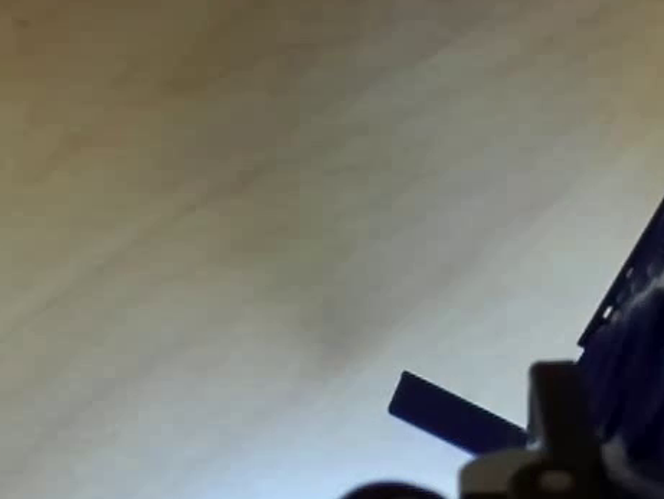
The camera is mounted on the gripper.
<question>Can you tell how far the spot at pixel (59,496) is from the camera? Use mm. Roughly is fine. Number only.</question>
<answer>290</answer>
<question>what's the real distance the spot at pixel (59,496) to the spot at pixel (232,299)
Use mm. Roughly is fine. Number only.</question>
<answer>70</answer>
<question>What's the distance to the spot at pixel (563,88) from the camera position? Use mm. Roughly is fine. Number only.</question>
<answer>358</answer>
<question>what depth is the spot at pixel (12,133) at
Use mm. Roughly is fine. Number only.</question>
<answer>236</answer>
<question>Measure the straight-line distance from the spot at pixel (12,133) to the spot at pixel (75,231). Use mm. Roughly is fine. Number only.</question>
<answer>31</answer>
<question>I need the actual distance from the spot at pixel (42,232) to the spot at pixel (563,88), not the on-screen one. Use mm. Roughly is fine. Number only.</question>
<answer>187</answer>
